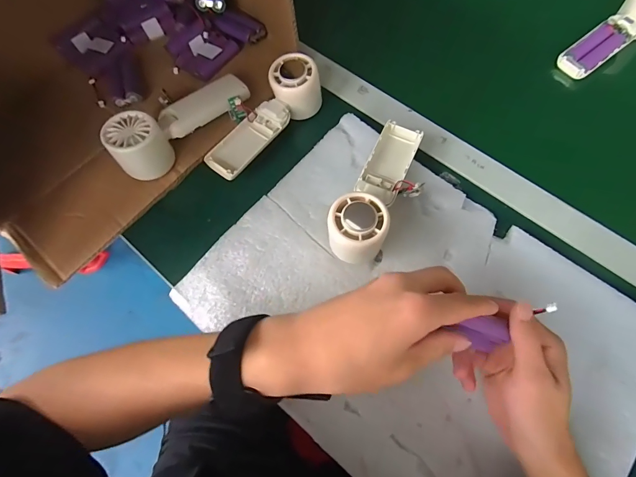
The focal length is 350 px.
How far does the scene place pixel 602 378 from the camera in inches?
11.43

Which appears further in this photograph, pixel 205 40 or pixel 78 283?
pixel 78 283

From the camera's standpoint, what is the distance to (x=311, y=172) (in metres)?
0.391

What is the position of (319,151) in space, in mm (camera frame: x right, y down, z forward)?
(3, -101, 397)

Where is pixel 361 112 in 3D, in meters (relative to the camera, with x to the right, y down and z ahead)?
(0.057, -0.160, 0.431)

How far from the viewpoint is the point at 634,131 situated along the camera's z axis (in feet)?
1.920

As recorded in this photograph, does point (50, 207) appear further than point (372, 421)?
Yes

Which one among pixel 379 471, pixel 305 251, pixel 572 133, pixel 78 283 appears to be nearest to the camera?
pixel 379 471

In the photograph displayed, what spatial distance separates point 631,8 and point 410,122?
326mm

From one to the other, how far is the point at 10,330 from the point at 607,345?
148.9cm

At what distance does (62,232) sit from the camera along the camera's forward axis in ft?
1.311

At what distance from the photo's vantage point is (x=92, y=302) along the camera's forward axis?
1.224 m

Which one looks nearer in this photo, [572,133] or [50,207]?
[50,207]

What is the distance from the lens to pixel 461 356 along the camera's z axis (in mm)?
275

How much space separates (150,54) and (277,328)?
0.453 metres

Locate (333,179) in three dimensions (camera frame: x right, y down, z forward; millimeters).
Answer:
(19, -67, 388)

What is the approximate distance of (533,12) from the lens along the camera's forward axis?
26.08 inches

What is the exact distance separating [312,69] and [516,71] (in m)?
0.582

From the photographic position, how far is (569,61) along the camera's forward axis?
415mm

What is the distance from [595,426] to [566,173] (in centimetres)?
59.9

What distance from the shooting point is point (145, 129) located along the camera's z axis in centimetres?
37.1

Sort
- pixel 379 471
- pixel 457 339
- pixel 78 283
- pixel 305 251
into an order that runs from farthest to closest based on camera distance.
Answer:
pixel 78 283 → pixel 305 251 → pixel 379 471 → pixel 457 339

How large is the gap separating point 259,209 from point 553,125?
69.5cm
